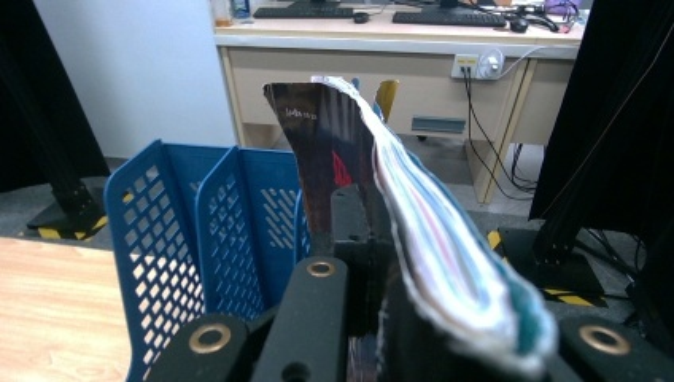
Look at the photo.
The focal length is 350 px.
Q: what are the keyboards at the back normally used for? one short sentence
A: They're used for typing into a computer.
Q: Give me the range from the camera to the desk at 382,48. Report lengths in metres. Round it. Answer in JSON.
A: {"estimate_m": 1.3}
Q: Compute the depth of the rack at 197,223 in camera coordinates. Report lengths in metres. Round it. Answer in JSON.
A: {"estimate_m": 0.3}
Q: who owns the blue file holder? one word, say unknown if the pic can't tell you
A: Unknown
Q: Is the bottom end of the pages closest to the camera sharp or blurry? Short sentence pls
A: The near end of the pages is blurry.
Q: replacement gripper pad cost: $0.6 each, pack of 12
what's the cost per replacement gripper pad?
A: $0.6 each
